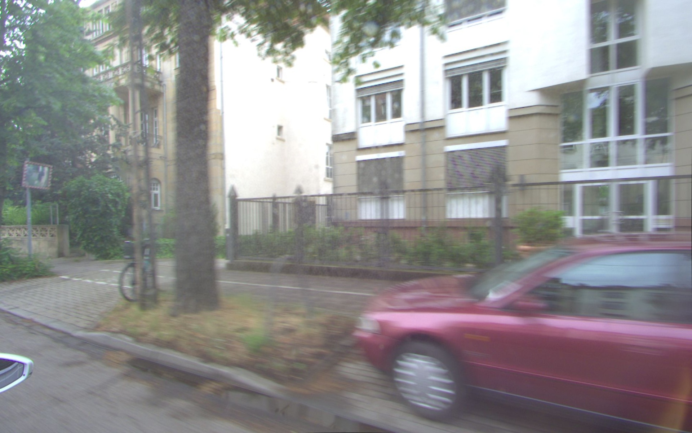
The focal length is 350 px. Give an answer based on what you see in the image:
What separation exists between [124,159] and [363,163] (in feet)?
41.6

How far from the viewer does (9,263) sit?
32.7 feet

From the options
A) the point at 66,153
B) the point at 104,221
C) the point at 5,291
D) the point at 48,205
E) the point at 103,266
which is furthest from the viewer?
the point at 48,205

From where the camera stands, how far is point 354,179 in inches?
600

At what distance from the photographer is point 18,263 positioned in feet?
33.5

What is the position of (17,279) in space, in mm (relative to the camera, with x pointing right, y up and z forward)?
(-9190, -1508, 9881)

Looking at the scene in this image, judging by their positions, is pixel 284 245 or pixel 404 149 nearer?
pixel 284 245

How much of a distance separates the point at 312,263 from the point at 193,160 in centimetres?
510

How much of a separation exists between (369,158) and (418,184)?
2390mm

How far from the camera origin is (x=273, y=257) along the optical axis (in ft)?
33.1

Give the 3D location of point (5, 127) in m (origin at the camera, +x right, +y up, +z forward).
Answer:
(-10.25, 2.76, 10.65)

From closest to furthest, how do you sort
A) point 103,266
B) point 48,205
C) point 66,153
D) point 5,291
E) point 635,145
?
point 5,291 < point 103,266 < point 635,145 < point 66,153 < point 48,205

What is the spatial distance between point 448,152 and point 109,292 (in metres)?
11.4

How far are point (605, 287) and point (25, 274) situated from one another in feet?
44.3

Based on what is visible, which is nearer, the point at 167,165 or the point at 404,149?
the point at 404,149

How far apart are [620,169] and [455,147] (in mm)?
5135

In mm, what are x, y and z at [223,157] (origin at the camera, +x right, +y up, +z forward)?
(-6812, 3478, 19659)

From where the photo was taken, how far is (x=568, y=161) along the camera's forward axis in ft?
42.6

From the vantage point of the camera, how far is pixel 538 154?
11.8 meters

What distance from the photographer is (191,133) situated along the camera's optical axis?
17.1ft

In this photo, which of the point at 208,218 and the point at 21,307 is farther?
the point at 21,307

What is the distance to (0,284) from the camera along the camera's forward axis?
9.36 metres

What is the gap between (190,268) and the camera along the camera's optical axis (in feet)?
16.8
